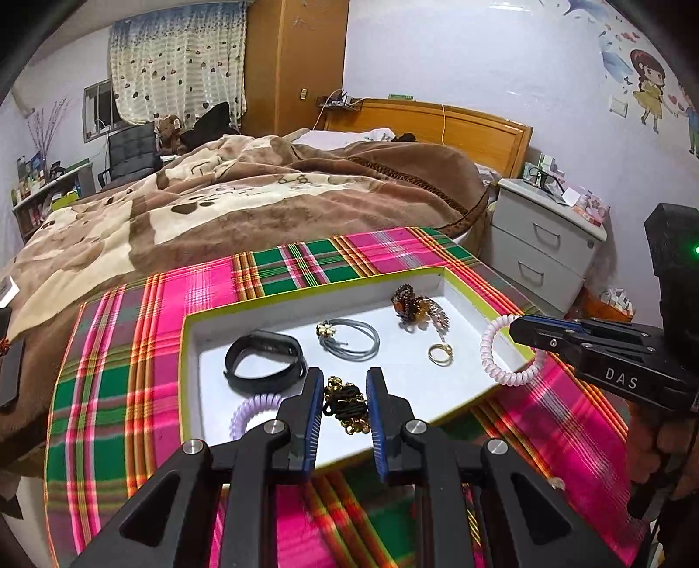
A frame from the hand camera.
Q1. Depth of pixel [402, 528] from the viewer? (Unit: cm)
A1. 12.3 cm.

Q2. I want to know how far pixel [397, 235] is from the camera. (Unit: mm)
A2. 428 mm.

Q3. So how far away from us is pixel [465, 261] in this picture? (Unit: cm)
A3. 38.6 cm.

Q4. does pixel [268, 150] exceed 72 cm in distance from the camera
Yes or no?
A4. Yes.

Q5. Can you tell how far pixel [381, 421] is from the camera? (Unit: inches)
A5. 3.2 in.

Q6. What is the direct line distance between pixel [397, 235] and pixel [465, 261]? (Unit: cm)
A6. 12.0 cm.

